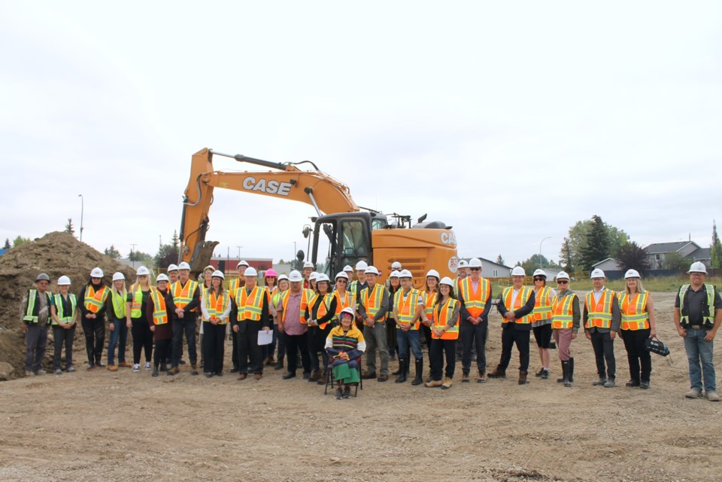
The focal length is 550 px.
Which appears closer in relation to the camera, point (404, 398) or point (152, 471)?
point (152, 471)

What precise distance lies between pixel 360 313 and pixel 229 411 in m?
2.63

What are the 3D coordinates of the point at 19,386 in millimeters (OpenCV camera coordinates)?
(-5226, 2230, 8461)

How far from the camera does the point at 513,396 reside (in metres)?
7.61

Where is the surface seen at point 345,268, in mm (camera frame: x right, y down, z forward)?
(-280, 499, 10039)

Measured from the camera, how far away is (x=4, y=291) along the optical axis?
1132 cm

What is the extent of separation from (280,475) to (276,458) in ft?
1.47

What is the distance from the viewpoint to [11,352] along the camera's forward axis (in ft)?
31.3

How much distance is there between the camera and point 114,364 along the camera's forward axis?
10422 mm

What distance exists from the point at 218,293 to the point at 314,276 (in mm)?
1664

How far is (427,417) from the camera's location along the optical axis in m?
6.61

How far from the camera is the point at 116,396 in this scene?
775 cm

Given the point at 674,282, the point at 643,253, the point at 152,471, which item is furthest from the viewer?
the point at 643,253

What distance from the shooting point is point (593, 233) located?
5428 cm

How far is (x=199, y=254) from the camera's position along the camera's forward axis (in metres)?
12.5

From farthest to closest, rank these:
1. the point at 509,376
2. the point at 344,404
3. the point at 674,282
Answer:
the point at 674,282, the point at 509,376, the point at 344,404

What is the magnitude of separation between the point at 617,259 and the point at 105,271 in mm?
48429

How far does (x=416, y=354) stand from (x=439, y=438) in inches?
103

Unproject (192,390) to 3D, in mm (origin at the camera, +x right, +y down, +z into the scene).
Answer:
(-2480, 2203, 8148)

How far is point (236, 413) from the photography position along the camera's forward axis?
22.5ft

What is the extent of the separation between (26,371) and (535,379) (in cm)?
857

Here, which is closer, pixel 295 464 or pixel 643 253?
pixel 295 464

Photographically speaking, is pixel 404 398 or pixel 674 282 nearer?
pixel 404 398
